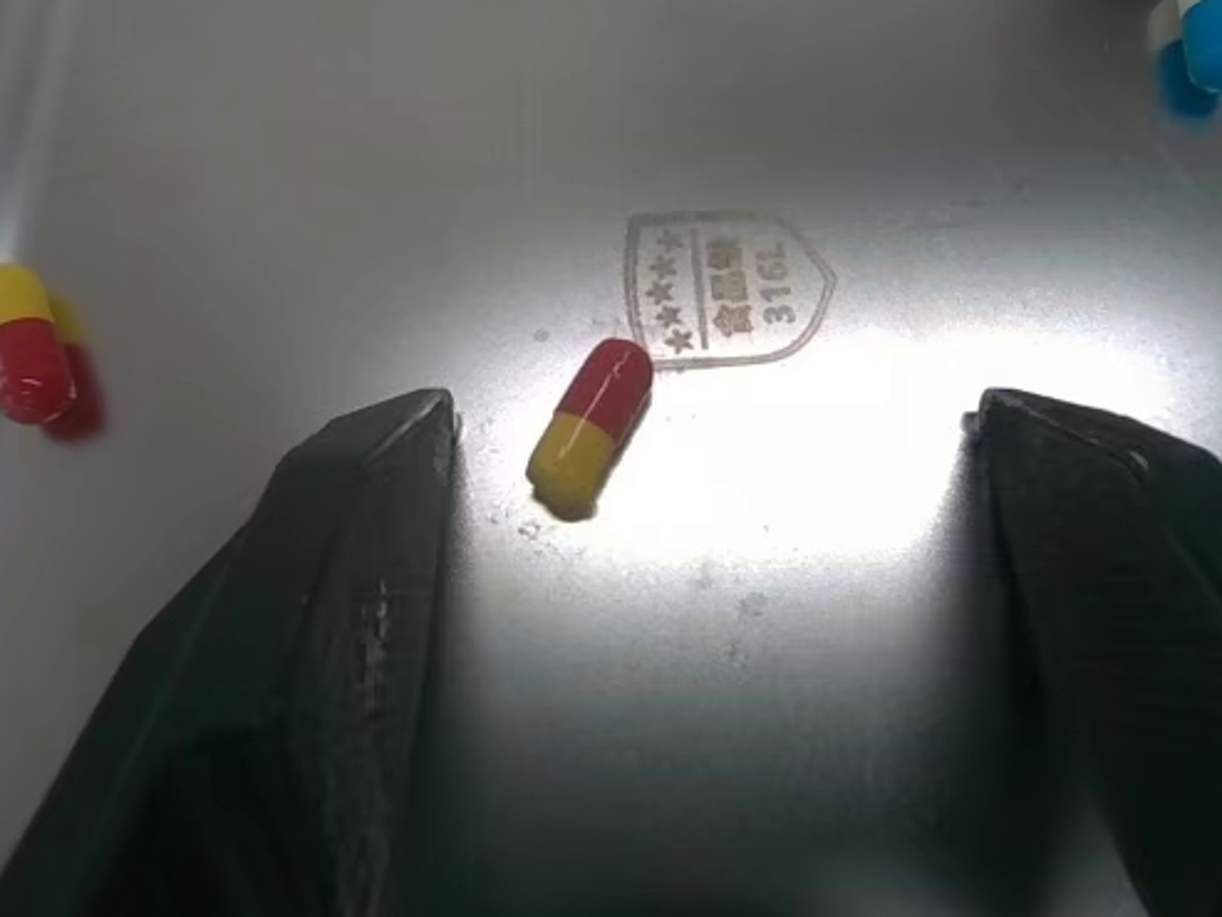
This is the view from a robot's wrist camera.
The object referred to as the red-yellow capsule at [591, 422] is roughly 2.0 cm long.
